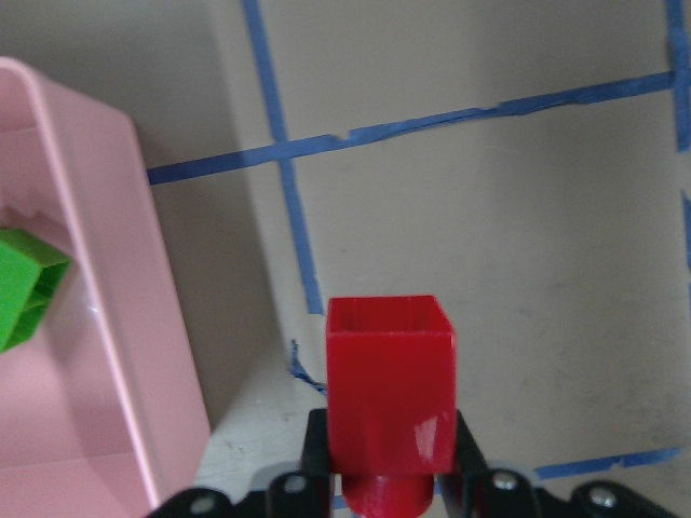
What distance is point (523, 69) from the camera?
0.290 metres

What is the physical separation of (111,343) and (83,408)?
14.8 cm

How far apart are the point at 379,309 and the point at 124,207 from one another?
7.00 inches

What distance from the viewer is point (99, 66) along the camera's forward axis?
295 mm

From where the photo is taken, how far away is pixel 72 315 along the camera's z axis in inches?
12.66

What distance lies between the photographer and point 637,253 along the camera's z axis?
30.8cm

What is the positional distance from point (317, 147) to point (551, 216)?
0.487ft

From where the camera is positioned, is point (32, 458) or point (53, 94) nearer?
point (53, 94)

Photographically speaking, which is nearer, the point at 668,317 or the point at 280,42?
the point at 280,42

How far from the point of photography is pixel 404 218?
30.8cm

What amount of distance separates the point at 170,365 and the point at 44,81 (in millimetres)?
158

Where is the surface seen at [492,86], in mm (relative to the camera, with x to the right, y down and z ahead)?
(83, -99, 292)

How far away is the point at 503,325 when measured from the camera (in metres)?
0.318

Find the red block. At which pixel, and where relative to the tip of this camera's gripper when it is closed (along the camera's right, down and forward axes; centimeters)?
(389, 395), offset (-0.2, -2.6, -3.7)

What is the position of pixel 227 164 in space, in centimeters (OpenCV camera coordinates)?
(-7.6, -5.5, 30.4)

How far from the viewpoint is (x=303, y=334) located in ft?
1.060

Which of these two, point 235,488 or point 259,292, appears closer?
point 259,292

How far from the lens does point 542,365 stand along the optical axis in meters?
0.323
